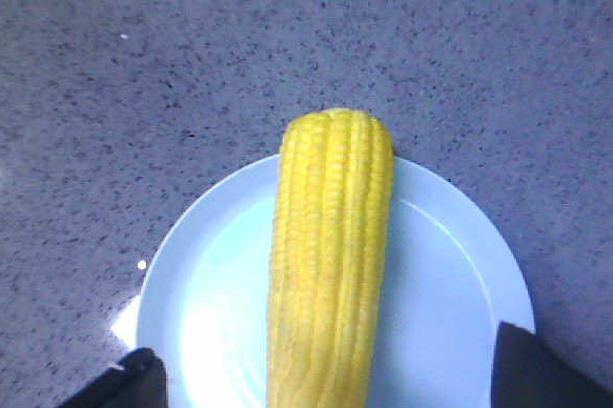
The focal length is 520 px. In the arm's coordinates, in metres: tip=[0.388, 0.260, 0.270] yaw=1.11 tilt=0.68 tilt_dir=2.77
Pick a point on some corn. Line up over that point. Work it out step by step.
Corn: at (336, 165)
Where the gripper would land: (352, 396)
Error right in the picture ≈ -0.002 m
Error up in the picture ≈ 0.090 m
Picture right, in the arm's axes = (cos(yaw), sin(yaw)) = (cos(1.11), sin(1.11)) = (0.445, 0.896)
Picture up, in the arm's axes = (-sin(yaw), cos(yaw)) = (-0.896, 0.445)
Move = error right × picture right + error up × picture up = -0.002 × (0.445, 0.896) + 0.090 × (-0.896, 0.445) = (-0.082, 0.038) m
New position = tip + move = (0.388, 0.260) + (-0.082, 0.038) = (0.306, 0.298) m
Length of the move = √((-0.082)² + 0.038²) = 0.090 m
Lined up to begin with (within 0.02 m)? 0.090 ≥ 0.02, so no
